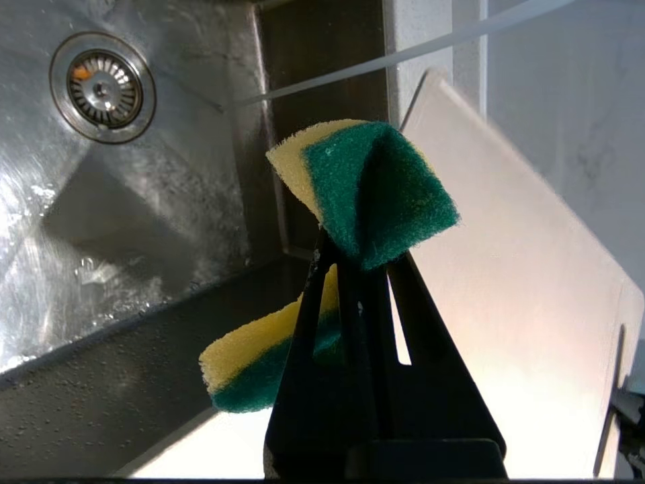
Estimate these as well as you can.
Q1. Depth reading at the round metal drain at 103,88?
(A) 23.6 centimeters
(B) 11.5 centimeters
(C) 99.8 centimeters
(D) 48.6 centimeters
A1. D

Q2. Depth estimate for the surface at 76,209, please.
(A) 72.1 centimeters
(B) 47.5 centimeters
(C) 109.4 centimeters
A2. B

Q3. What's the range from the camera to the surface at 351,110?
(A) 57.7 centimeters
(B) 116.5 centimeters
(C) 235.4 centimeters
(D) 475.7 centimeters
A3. A

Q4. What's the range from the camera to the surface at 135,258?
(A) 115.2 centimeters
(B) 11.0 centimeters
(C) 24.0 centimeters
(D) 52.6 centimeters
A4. D

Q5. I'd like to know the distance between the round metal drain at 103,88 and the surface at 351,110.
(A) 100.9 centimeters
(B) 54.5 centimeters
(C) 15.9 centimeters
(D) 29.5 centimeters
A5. D

